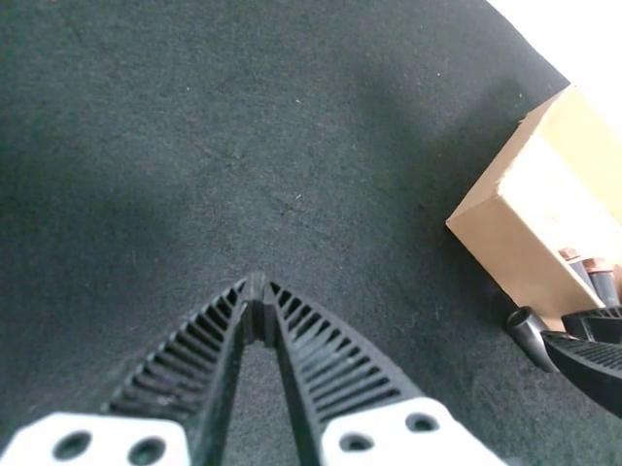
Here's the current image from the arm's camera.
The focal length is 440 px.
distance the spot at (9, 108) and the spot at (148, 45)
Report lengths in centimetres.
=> Approx. 9.0 centimeters.
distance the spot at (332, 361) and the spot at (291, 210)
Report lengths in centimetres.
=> Approx. 17.3 centimeters.
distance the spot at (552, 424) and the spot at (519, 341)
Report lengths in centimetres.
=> Approx. 5.5 centimeters.
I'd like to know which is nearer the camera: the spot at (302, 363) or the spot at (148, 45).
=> The spot at (302, 363).
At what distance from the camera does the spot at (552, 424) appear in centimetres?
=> Approx. 28.6 centimeters.
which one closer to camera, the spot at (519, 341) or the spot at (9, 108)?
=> The spot at (9, 108).
